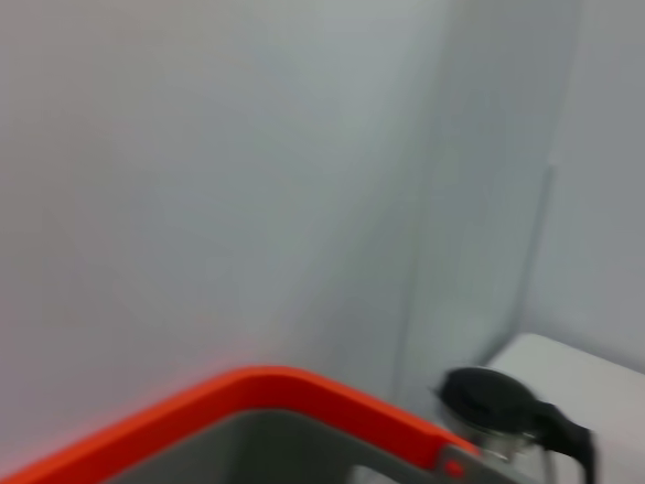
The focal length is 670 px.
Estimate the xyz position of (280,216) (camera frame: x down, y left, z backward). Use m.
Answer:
(-0.014, 0.024, -0.377)

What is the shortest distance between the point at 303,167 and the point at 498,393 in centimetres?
25.6

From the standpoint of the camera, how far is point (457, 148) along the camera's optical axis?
54.3 cm

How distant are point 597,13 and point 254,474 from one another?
2.073 feet

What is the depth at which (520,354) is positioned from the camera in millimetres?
809

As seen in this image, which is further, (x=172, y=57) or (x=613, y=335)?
(x=613, y=335)

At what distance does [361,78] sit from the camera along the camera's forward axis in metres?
0.40

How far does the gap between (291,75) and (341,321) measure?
188 millimetres

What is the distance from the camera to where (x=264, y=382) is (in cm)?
38.2

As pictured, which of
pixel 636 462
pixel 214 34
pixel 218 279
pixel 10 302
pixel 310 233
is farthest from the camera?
pixel 636 462

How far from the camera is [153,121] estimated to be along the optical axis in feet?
0.94

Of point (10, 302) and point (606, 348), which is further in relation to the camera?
point (606, 348)

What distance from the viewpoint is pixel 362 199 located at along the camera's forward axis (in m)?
0.44

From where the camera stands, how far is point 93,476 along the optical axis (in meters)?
0.31

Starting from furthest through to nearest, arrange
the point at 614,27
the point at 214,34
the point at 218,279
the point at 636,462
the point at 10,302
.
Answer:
the point at 614,27 > the point at 636,462 > the point at 218,279 > the point at 214,34 > the point at 10,302

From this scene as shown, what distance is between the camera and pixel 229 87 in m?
0.32

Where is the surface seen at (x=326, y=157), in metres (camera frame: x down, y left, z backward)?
(-0.050, -0.003, -0.396)

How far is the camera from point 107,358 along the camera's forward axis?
12.16 inches

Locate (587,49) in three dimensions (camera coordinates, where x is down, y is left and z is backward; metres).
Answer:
(-0.218, -0.299, -0.769)

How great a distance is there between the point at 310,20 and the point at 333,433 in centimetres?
22.5

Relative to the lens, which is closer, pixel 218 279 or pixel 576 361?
pixel 218 279

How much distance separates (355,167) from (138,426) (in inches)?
7.87

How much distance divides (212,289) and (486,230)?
0.39m
